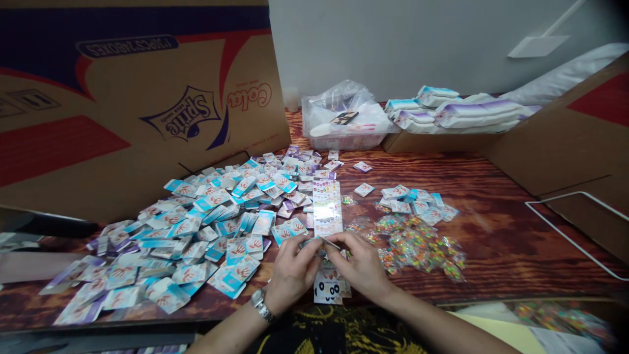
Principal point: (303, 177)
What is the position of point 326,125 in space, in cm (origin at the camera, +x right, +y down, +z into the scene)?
(7.4, -22.5, 49.8)

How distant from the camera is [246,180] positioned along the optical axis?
0.425 metres

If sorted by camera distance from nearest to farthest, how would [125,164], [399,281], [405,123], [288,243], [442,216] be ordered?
[288,243], [399,281], [442,216], [405,123], [125,164]

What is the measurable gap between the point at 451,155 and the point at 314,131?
23.89 inches

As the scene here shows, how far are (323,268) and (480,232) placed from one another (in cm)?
47.2

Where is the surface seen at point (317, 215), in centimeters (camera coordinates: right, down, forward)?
(3.9, 14.0, 43.0)

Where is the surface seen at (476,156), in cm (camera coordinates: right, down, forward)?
(71.7, -11.9, 63.8)

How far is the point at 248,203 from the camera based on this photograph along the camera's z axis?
437mm

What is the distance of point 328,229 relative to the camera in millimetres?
399

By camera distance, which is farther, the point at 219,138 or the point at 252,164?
the point at 252,164

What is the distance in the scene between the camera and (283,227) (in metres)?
0.427

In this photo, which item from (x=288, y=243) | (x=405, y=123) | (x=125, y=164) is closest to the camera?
(x=288, y=243)

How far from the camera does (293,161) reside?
535 mm

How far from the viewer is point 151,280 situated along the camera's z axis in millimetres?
359

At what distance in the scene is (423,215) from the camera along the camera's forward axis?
0.440 meters

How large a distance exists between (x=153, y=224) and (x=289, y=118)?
86.8cm

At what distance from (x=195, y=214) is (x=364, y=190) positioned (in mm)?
491

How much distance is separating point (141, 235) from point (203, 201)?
17.8cm

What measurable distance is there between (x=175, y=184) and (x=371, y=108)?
0.793m

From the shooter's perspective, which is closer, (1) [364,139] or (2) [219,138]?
(2) [219,138]

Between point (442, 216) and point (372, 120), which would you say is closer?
point (442, 216)

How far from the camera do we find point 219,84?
0.370 m

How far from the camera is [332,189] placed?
48.8 centimetres
